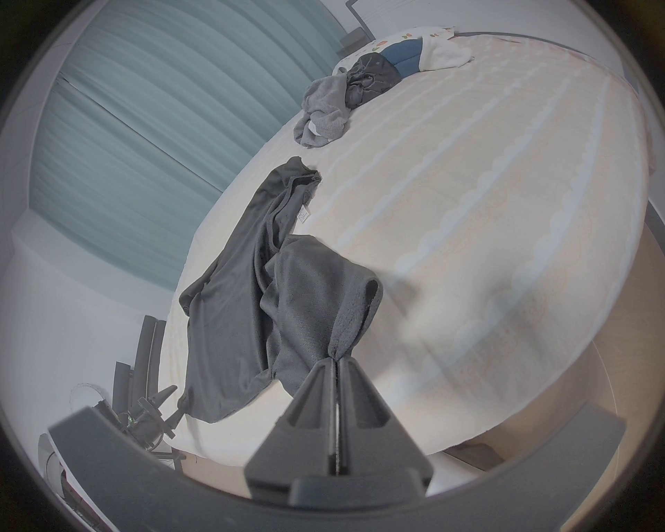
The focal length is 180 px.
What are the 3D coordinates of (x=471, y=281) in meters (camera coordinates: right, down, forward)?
(0.102, 0.011, 0.110)

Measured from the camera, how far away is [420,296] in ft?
0.425

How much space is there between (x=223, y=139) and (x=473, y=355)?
5.739 ft

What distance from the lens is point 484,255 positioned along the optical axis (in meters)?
0.110

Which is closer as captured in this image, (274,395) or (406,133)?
(274,395)

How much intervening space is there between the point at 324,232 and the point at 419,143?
0.176 meters

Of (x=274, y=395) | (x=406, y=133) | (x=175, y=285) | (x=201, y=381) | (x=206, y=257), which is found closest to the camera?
(x=274, y=395)

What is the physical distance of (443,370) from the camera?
9.9cm

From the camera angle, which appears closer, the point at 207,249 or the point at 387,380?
the point at 387,380

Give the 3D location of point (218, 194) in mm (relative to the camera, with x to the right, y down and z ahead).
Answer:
(-1037, -646, 1403)

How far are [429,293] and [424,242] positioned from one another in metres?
0.045

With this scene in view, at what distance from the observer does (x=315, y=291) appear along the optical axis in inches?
5.90

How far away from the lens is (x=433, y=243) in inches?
5.48

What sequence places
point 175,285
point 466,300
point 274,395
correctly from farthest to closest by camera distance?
point 175,285 > point 274,395 > point 466,300

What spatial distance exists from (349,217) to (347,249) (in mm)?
45

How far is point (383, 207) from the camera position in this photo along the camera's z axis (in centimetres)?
18.8

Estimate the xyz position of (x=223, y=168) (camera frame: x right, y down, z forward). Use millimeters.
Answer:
(-923, -824, 1269)

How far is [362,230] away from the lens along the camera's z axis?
0.634 ft

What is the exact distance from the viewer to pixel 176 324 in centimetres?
54.6

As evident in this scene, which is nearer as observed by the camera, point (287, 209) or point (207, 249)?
point (287, 209)

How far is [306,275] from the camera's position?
0.528ft

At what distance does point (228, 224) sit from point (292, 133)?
17.92 inches

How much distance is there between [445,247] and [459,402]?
0.115m
